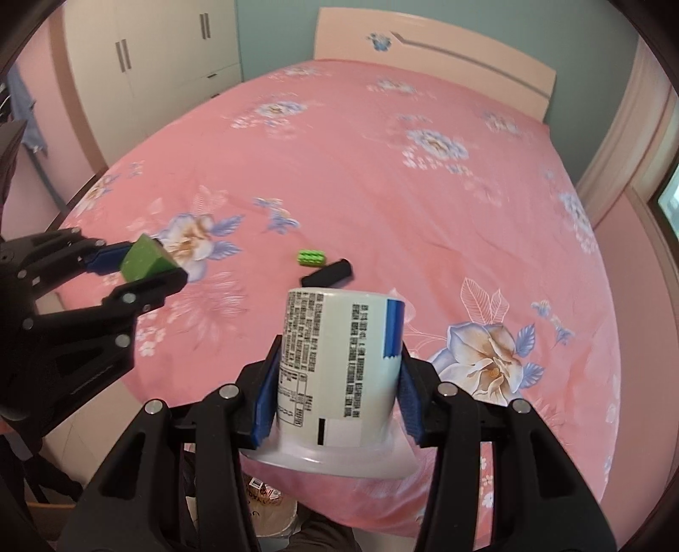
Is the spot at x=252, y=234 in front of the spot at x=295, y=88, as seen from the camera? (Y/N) Y
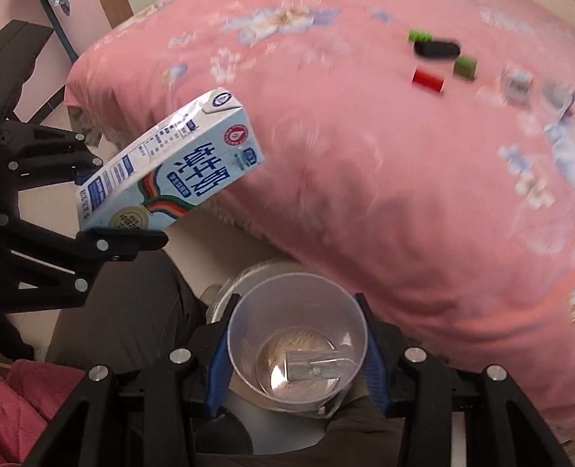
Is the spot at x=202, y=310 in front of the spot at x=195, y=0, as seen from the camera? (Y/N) Y
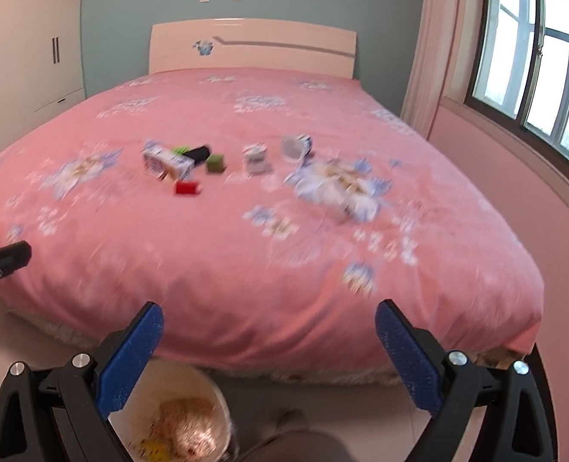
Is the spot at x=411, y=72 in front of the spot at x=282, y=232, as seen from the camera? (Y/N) N
